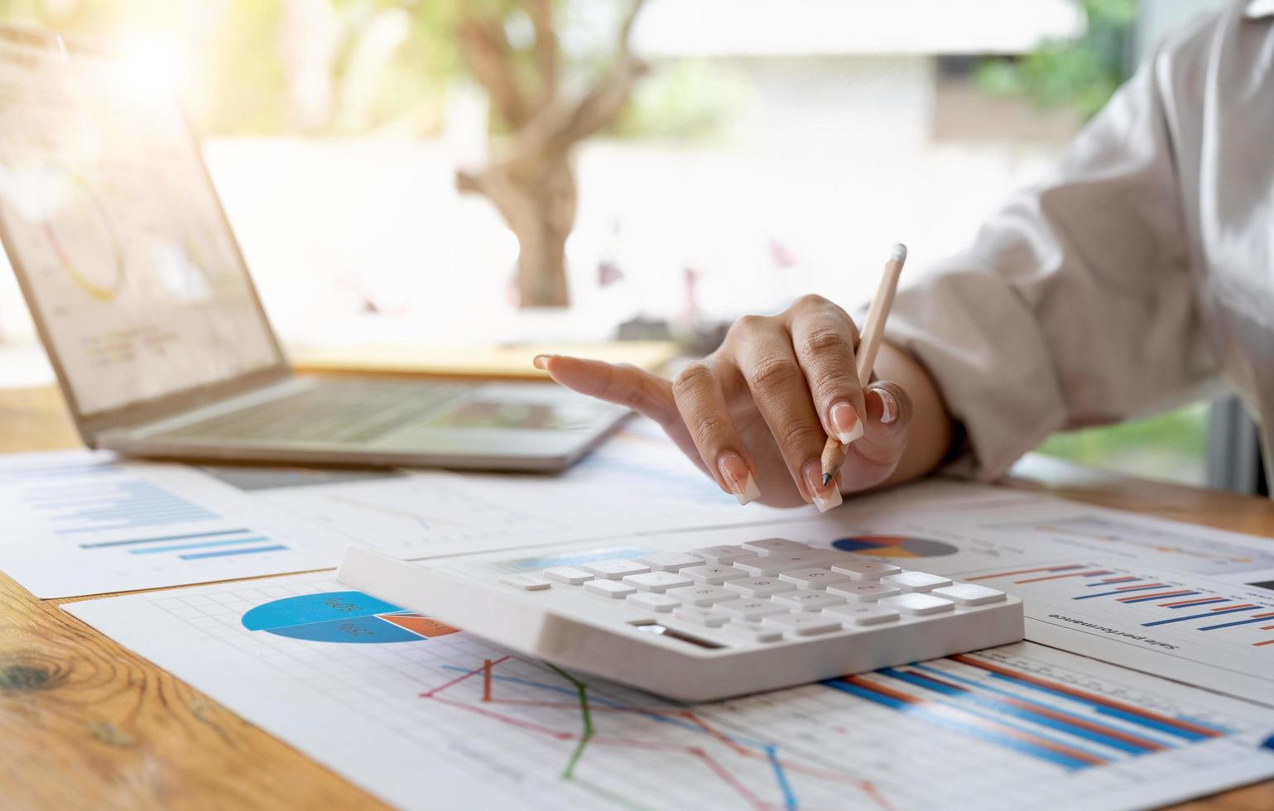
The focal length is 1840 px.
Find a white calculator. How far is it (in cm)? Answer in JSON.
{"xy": [699, 609], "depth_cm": 48.3}
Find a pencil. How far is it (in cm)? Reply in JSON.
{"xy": [867, 349], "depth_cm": 60.8}
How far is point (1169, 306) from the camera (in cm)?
80.8
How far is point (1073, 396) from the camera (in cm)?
77.4
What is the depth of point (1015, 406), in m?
0.739
